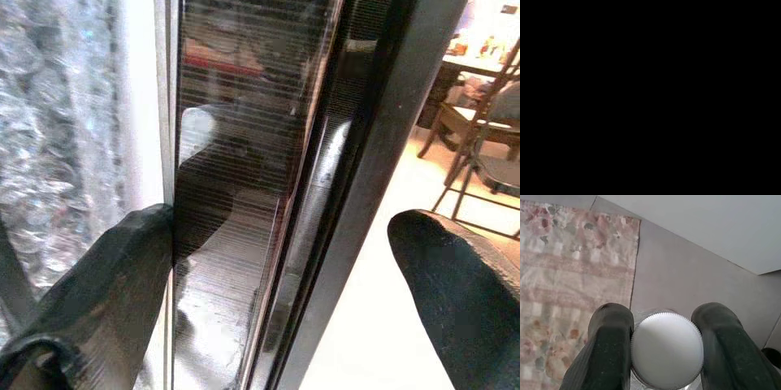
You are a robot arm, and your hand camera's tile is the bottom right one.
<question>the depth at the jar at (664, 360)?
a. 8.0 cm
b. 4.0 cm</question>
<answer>a.</answer>
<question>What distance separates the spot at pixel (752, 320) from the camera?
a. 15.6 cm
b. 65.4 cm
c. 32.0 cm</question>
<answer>b.</answer>
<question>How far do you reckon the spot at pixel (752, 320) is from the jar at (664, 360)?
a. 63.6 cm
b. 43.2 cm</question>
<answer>a.</answer>
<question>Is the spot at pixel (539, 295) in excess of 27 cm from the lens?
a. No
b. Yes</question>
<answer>b.</answer>
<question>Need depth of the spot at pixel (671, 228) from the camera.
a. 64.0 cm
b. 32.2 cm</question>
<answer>a.</answer>
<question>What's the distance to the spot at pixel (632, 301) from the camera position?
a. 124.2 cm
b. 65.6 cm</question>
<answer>b.</answer>
